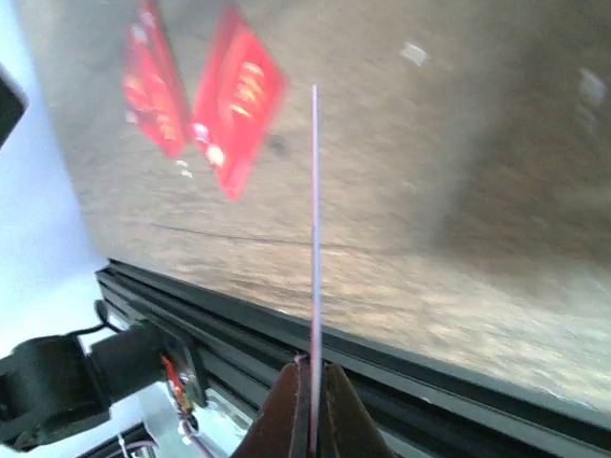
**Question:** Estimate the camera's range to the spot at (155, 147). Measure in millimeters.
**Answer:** 301mm

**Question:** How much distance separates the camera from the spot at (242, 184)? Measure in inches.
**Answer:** 8.7in

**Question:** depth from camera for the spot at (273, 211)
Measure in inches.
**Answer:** 8.1in

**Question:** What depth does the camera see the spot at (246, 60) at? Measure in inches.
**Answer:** 7.4in

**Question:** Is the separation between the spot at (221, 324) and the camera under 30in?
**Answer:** Yes

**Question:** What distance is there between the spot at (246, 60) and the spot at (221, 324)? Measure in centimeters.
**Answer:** 19.5cm

